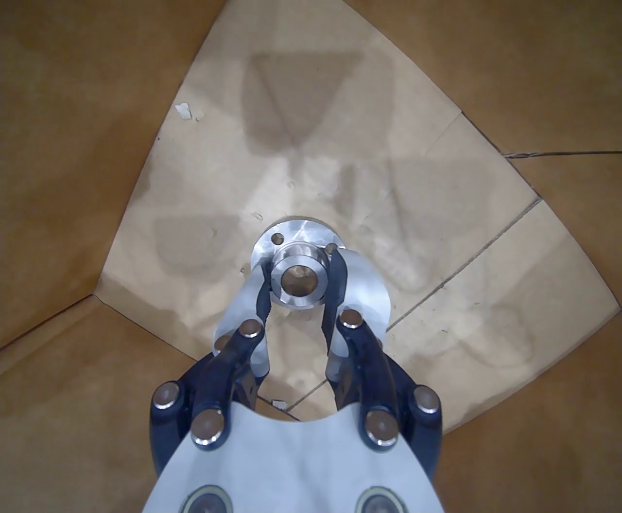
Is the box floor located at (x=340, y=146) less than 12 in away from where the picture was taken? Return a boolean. true
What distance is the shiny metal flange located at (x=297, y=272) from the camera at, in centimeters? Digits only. 13.6
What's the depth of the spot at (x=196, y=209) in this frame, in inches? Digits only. 5.3
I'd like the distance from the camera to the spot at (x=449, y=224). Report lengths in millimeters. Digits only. 134
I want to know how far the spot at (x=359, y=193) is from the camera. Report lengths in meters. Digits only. 0.129
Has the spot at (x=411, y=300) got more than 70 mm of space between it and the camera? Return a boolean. true
